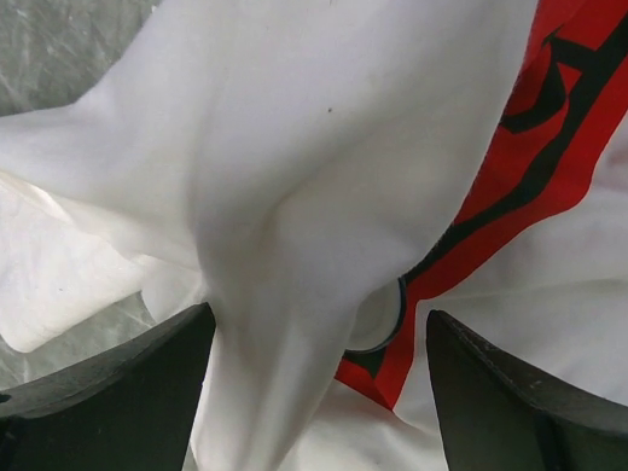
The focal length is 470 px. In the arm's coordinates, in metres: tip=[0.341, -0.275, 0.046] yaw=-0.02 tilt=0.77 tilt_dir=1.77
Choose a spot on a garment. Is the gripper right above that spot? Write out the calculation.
Garment: at (280, 67)
Going straight down, the gripper lands at: (317, 318)
Gap right in the picture: about 0.007 m (as if seen from straight overhead; perspective puts the point's pixel left of the landing spot)
Gap up in the picture: about 0.062 m
Picture right, in the arm's axes = (cos(yaw), sin(yaw)) = (cos(-0.02), sin(-0.02)) = (1.000, -0.020)
Picture up, in the arm's axes = (-sin(yaw), cos(yaw)) = (0.020, 1.000)
Move = gap right * picture right + gap up * picture up = 0.007 * (1.000, -0.020) + 0.062 * (0.020, 1.000) = (0.008, 0.062) m
New position = tip + move = (0.341, -0.275) + (0.008, 0.062) = (0.349, -0.213) m
Length of the move = sqrt(0.008^2 + 0.062^2) = 0.063 m
Lined up (within 0.02 m)? 0.063 >= 0.02, so no
